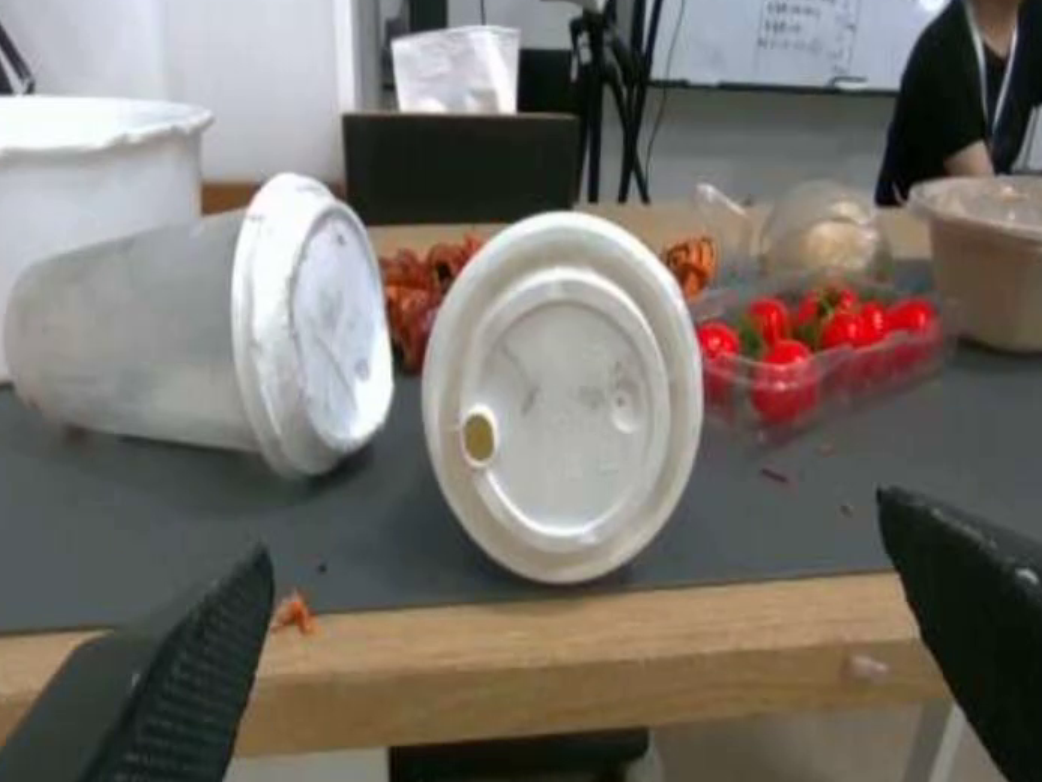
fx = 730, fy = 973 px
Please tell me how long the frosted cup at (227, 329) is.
15.3 centimeters.
